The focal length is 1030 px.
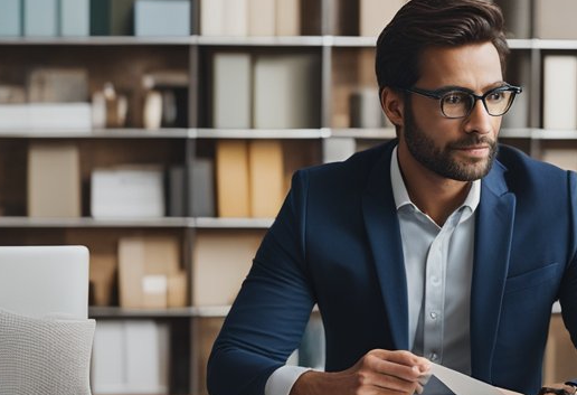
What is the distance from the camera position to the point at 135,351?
4.04 metres

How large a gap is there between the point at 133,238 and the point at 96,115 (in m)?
0.51

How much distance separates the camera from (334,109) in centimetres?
426

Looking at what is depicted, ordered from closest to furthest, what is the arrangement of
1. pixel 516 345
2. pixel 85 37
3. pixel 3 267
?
pixel 3 267, pixel 516 345, pixel 85 37

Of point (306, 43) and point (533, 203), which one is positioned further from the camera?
point (306, 43)

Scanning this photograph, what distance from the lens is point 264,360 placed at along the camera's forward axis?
5.80ft

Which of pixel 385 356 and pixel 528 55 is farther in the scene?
pixel 528 55

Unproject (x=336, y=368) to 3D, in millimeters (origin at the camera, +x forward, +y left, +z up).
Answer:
(2052, -95, -344)

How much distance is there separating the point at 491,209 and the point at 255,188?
2187 mm

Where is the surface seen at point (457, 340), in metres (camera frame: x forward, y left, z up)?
(2.03, -0.33, -0.28)

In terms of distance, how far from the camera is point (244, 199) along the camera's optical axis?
4094 millimetres

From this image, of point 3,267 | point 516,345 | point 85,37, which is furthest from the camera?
point 85,37

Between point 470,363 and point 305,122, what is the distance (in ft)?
7.29

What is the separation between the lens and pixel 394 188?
204 cm

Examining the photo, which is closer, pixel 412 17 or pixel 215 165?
pixel 412 17

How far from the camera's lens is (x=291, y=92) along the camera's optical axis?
4.11 metres

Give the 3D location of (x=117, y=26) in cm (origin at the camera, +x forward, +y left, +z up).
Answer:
(405, 67, 66)

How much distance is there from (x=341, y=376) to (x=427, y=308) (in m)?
0.49

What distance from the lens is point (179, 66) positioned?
4261 millimetres

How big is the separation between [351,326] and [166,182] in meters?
2.24

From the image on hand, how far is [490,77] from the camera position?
1966 mm

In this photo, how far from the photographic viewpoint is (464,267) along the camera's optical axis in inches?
79.9

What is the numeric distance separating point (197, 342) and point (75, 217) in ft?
2.28
